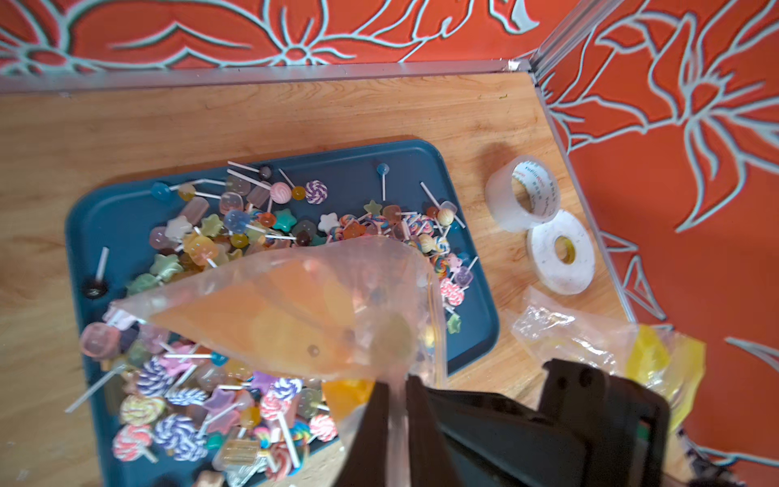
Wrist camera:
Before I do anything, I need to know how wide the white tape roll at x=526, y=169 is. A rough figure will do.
~0.10 m.
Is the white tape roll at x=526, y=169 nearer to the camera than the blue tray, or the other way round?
The blue tray.
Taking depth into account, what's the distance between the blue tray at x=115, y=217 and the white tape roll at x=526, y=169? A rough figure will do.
~0.48 m.
